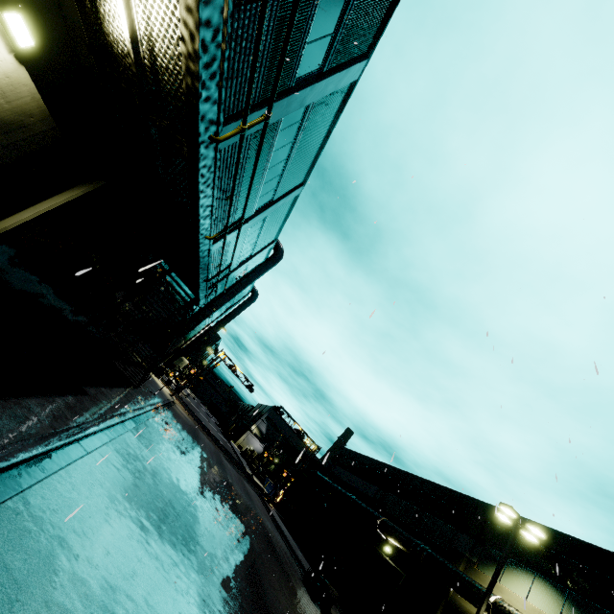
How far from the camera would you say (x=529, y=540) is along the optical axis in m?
17.0

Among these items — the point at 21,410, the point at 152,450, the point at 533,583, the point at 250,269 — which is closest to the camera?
the point at 21,410

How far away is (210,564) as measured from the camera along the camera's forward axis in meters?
9.03

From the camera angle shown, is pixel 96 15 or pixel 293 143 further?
pixel 293 143

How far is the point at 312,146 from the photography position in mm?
15547

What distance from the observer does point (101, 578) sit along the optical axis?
4914 millimetres

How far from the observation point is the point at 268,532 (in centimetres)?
2203

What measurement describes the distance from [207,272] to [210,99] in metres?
6.07

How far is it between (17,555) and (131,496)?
14.9 ft

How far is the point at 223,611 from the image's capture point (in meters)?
7.50

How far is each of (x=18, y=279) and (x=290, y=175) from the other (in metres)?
12.5

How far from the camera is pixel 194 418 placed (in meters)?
38.0

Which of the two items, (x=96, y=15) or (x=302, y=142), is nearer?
(x=96, y=15)

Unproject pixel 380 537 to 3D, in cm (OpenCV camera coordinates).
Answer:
(582, 1831, 2436)

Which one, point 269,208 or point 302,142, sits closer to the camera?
point 302,142

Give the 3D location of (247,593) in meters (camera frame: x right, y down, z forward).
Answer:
(-1.90, 9.08, 9.73)

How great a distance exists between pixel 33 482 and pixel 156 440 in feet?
35.3

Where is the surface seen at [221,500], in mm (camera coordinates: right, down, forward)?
(-4759, 10715, 17016)

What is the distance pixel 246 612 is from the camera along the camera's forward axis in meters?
8.58

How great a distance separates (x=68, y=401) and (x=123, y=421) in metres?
4.02

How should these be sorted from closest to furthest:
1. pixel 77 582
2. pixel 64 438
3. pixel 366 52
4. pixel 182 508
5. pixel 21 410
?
pixel 77 582
pixel 21 410
pixel 64 438
pixel 182 508
pixel 366 52

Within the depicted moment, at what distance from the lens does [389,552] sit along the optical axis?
22.6 m

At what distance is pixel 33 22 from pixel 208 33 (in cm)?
359
